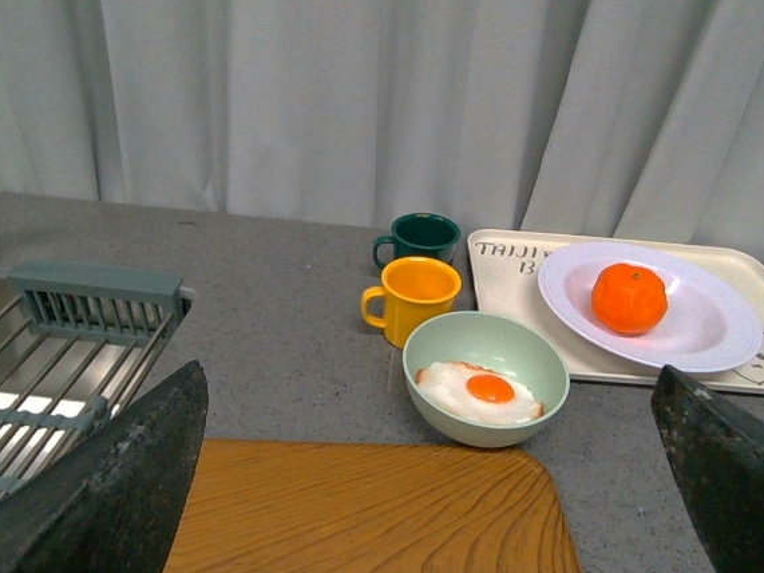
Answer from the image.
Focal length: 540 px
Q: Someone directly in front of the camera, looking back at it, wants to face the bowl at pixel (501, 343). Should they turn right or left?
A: left
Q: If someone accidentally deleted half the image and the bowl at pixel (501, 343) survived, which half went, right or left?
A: left
